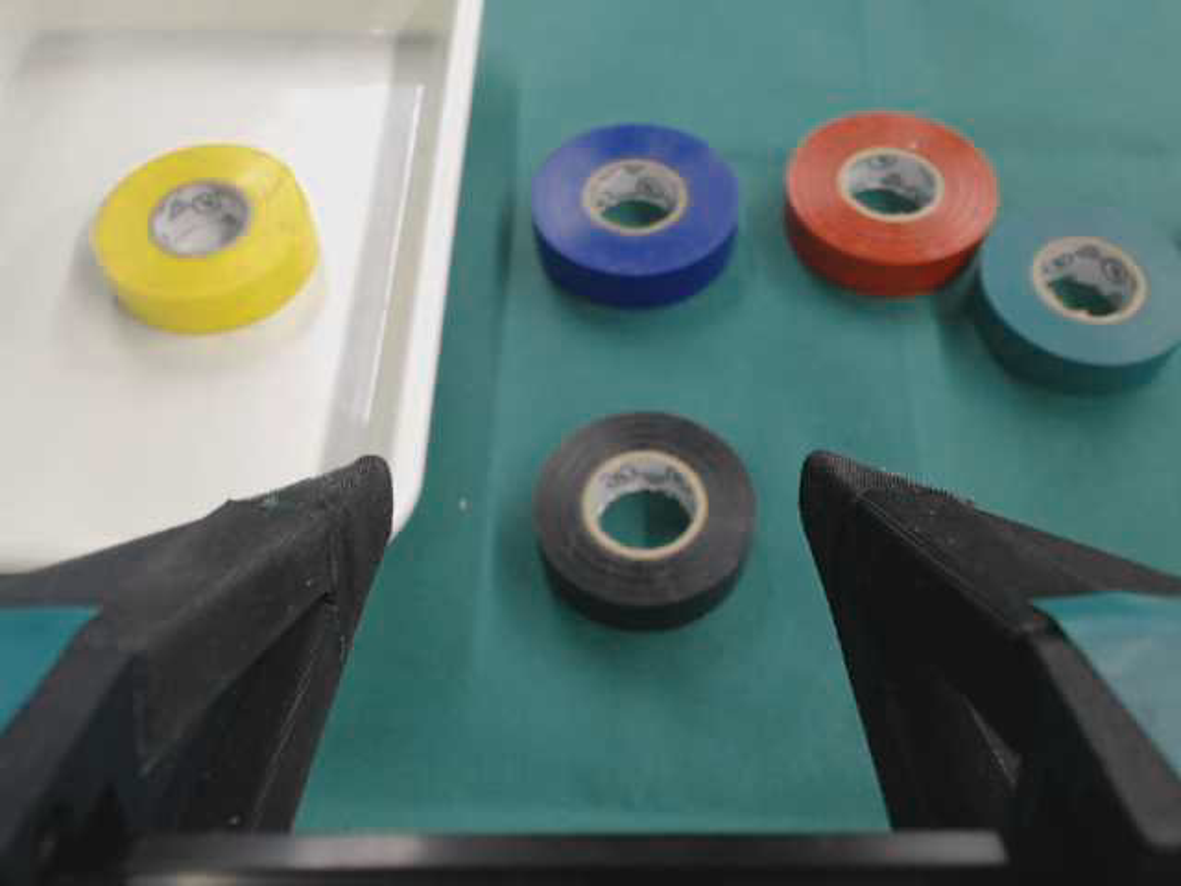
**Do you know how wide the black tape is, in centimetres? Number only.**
6.4

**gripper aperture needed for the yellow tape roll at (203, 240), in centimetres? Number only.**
7.2

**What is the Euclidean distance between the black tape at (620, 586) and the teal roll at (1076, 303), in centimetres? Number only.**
19.8

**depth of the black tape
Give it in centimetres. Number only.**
33.6

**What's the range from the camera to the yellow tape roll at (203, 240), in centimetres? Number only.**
41.7

